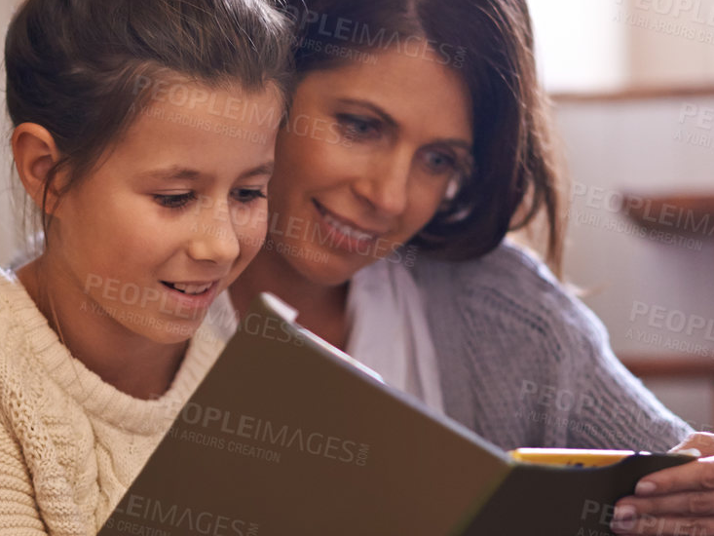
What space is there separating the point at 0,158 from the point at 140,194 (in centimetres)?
50

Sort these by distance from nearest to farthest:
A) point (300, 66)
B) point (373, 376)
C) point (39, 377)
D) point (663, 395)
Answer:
point (373, 376)
point (39, 377)
point (300, 66)
point (663, 395)

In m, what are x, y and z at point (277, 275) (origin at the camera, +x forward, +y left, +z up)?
(1.37, 0.08, -0.01)

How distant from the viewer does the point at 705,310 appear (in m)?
2.27

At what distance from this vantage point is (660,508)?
0.98 meters

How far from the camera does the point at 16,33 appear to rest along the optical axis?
115 cm

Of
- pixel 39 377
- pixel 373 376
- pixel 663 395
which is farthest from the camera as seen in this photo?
pixel 663 395

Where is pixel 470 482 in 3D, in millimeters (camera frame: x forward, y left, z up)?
(793, -65, -124)

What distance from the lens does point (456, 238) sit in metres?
1.41

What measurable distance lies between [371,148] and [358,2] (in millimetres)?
139

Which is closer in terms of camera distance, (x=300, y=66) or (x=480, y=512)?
(x=480, y=512)

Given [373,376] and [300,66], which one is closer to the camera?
[373,376]

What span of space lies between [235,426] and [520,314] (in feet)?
2.07

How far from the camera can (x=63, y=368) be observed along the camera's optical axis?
107 centimetres

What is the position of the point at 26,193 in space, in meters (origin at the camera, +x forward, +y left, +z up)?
(1.19, 0.29, 0.07)

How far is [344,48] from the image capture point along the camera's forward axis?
1277 millimetres

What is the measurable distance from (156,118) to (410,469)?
393 millimetres

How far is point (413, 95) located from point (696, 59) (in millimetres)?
1383

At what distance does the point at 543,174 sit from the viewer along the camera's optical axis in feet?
4.65

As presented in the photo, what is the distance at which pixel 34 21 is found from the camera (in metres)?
1.13

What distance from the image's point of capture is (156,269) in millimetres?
1057

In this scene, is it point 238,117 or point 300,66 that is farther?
point 300,66

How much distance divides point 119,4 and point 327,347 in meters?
0.45
